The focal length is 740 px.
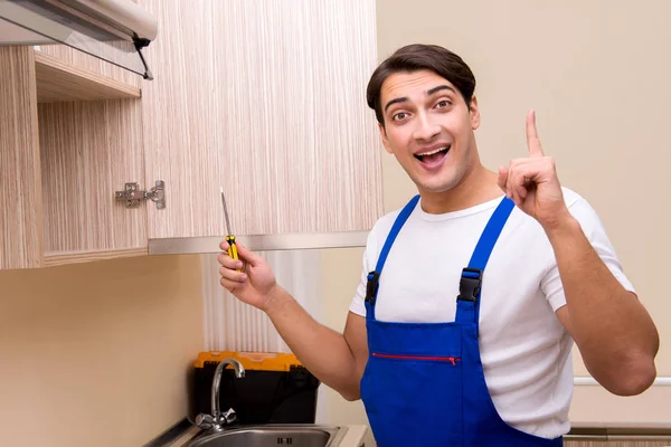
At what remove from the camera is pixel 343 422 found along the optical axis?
8.89 feet

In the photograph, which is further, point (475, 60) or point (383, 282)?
point (475, 60)

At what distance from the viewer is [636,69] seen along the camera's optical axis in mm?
2588

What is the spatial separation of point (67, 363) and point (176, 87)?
0.75 m

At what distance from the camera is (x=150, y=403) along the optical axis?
2.30m

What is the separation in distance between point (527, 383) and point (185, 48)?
3.61 feet

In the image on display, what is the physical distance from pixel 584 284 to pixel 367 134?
2.49ft

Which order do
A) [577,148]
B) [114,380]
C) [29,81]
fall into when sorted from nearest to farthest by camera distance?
1. [29,81]
2. [114,380]
3. [577,148]

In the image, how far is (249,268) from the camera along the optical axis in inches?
64.1

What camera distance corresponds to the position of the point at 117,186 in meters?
1.80

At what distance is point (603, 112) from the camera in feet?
8.52

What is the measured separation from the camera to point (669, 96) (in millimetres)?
2572

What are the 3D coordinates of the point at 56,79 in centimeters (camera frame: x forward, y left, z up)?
(152, 57, 29)

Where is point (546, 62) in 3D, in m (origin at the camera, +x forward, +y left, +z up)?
(2.64, -0.75, 0.58)

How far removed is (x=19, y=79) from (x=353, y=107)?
0.74m

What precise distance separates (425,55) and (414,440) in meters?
0.77

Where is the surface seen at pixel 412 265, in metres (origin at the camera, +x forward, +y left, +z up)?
(1.53, -0.16, -0.09)

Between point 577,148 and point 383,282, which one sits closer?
point 383,282

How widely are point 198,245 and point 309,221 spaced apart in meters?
0.28

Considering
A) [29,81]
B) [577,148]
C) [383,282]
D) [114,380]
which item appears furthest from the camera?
[577,148]

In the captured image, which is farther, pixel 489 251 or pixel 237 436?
pixel 237 436

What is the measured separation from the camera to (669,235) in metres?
2.57

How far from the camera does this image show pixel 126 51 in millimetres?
1291
